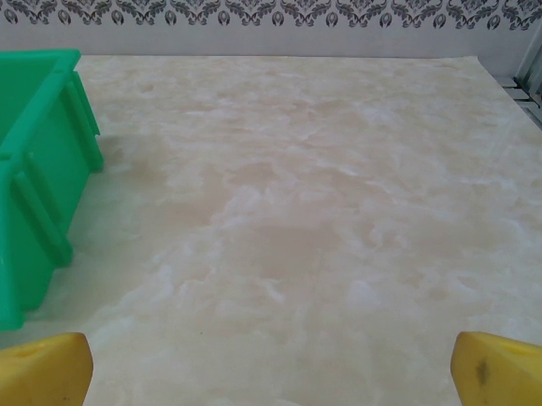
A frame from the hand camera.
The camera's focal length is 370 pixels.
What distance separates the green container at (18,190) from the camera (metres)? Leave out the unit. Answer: 0.165
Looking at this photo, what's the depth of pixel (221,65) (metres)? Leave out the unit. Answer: 0.416
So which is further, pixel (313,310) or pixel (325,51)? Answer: pixel (325,51)
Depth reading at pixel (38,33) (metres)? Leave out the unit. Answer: 0.423
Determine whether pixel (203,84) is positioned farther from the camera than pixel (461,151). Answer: yep
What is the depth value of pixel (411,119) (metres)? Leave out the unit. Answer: 0.339
